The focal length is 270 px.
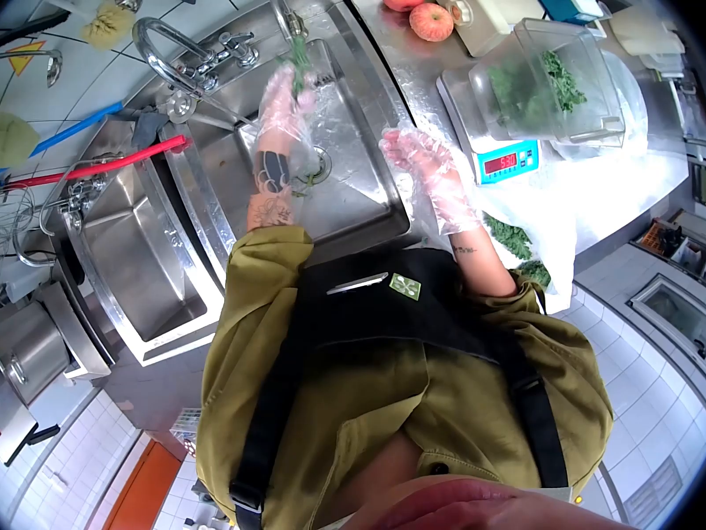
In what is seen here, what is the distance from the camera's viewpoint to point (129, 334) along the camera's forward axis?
24.70 inches

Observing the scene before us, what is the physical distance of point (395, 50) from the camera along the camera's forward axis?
15.35 inches

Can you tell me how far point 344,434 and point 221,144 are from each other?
0.722 meters

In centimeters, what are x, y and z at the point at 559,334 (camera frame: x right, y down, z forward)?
(25.2, 8.2, 25.1)

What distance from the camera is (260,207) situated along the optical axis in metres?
0.345

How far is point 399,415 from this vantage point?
17.3cm

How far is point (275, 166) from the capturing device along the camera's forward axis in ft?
1.155

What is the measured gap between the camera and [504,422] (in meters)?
0.158

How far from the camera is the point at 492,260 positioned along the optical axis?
31.9 centimetres

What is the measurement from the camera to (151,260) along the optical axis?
33.24 inches

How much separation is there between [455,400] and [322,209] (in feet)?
2.337

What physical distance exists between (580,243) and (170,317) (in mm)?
1277

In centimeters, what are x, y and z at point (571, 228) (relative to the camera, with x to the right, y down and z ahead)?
(48.4, -8.1, 45.3)

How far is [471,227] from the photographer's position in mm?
297

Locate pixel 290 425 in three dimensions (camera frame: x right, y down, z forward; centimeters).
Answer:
(-4.8, 12.8, 18.6)

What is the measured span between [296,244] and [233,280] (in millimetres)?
105

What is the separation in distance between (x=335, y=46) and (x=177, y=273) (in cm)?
90.1
